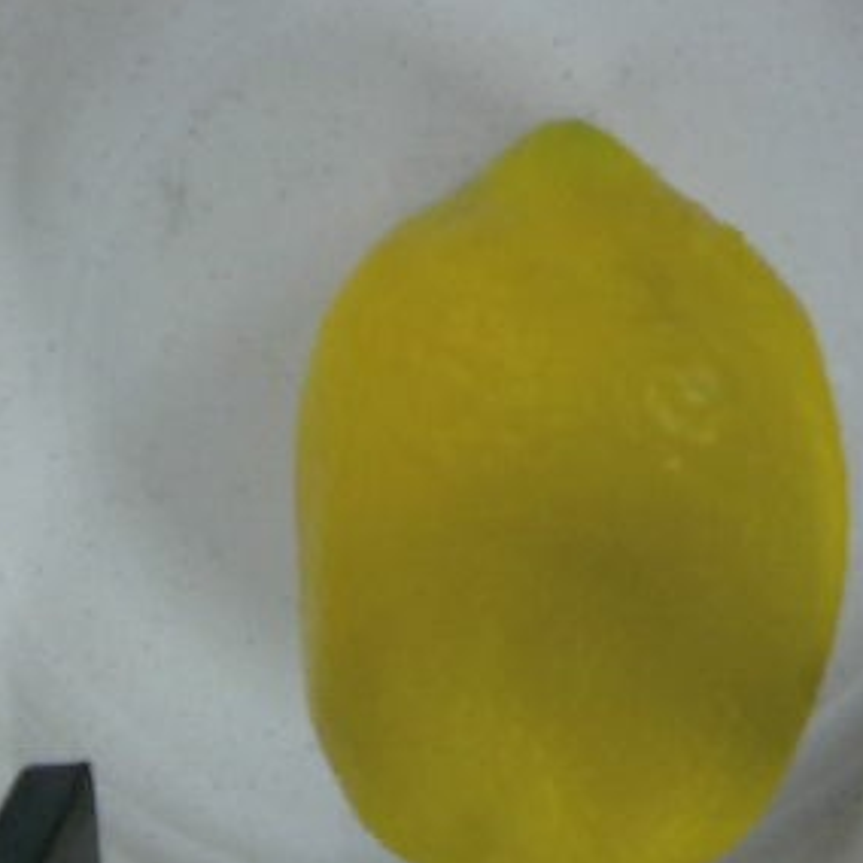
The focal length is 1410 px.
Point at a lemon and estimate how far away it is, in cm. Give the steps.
Position in the image: (572, 469)
Opposite edges: (302, 532), (846, 514)
Apparent span = √((846 - 302)² + (532 - 514)²) = 544 px
Actual span ≈ 5.6 cm
Depth = focal length · actual span / apparent span = 1410 · 5.6 / 544 = 14.5 cm
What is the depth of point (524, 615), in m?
0.137
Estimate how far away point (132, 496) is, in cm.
18.9
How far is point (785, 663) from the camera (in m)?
0.139
